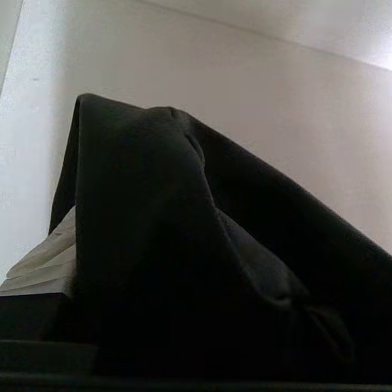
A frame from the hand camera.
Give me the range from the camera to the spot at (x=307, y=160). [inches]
15.1 inches
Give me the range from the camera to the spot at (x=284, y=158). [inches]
14.9 inches
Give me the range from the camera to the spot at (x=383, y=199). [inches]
15.1 inches
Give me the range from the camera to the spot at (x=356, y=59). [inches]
18.5 inches
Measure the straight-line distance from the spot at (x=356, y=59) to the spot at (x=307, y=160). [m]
0.201 meters
